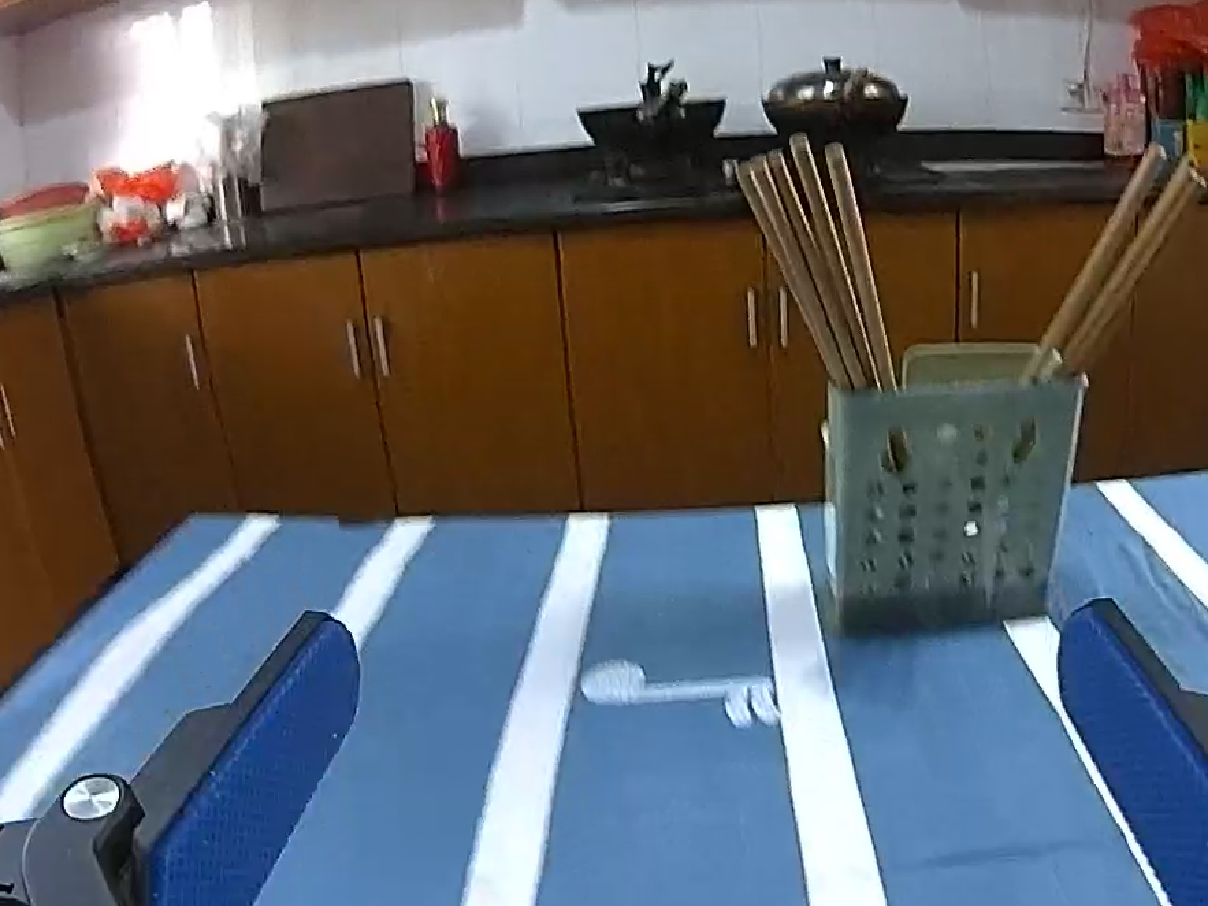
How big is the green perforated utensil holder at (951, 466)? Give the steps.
True size ≈ 15.5 cm
Opposite edges: (955, 345), (955, 624)
Size in the image = 624 - 345 = 279 px
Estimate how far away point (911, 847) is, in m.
0.290
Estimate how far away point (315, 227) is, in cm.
159.1
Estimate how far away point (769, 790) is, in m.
0.330
